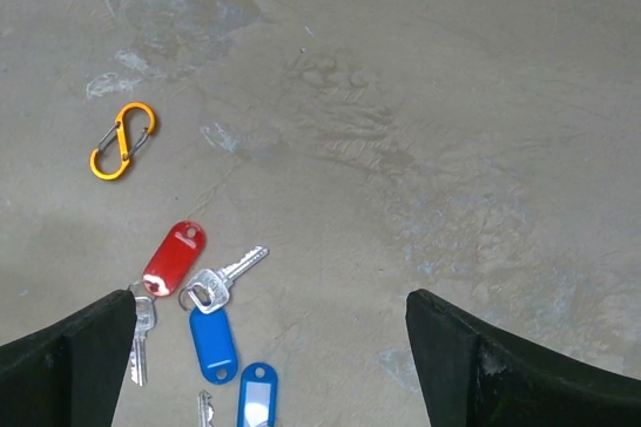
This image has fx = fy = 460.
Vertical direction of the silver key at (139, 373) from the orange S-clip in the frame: down
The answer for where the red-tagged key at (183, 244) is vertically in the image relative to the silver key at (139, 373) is up.
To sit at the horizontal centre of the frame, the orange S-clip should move right.
